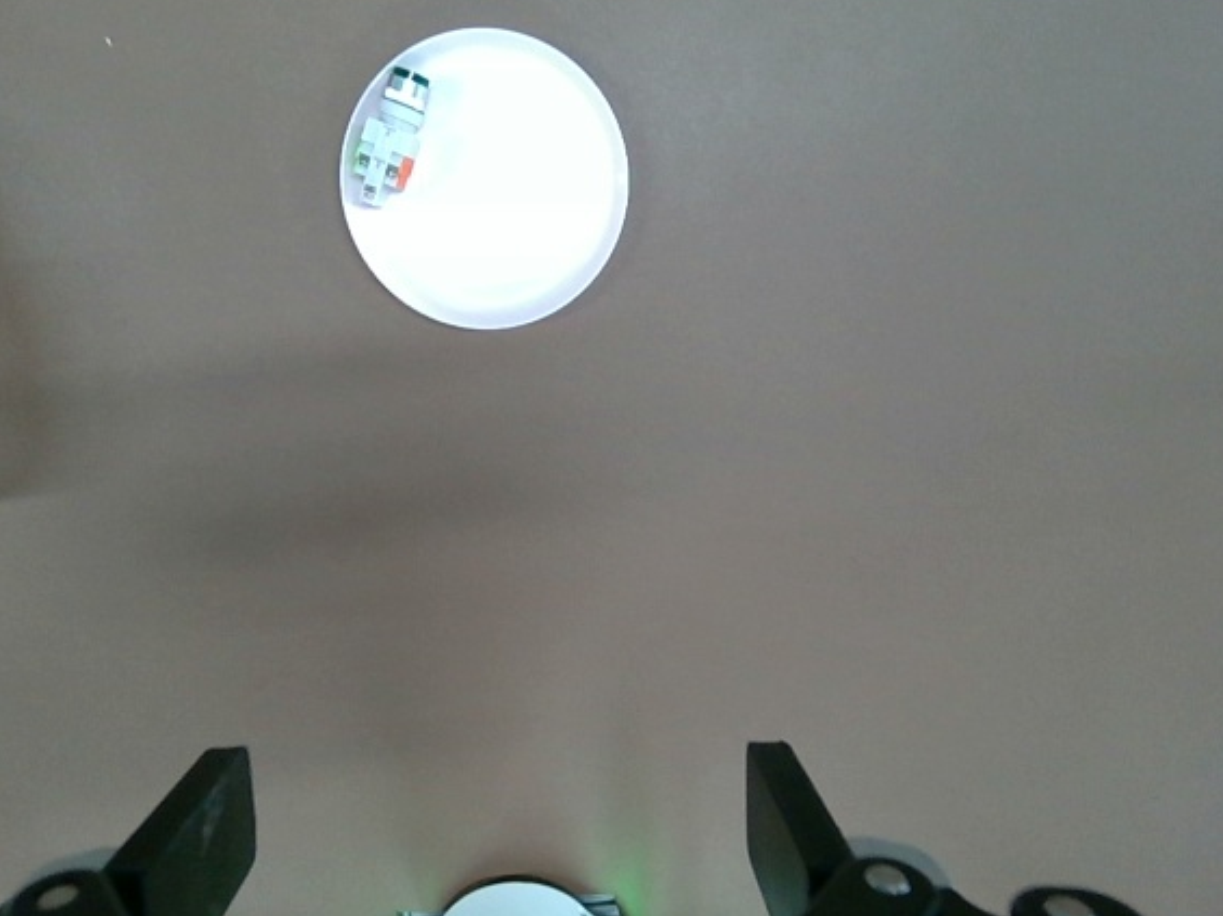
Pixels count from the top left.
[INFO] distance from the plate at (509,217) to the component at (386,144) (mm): 92
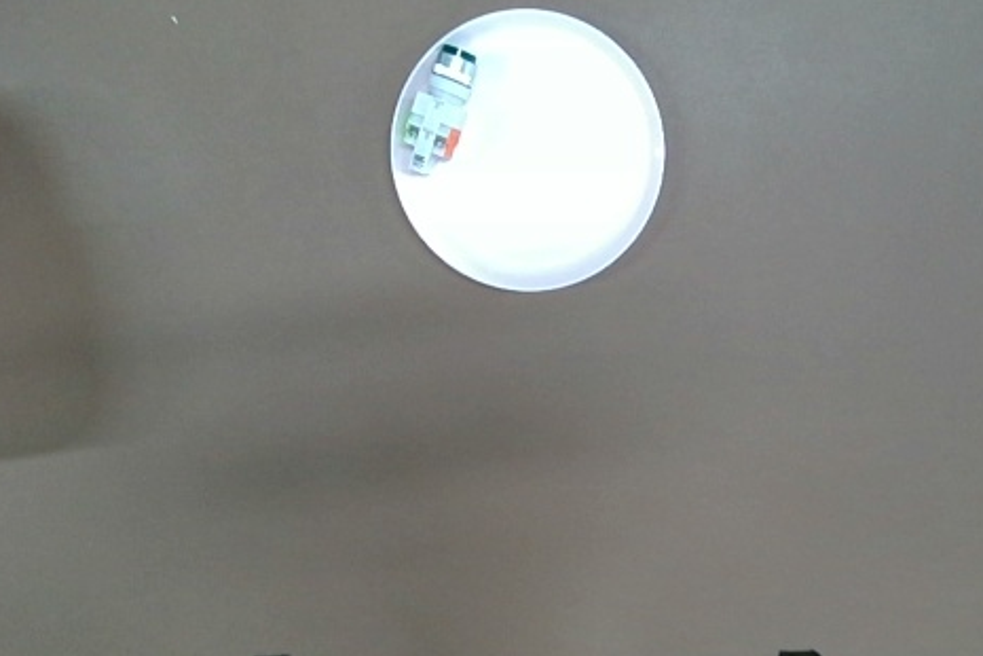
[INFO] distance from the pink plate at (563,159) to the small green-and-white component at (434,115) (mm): 93
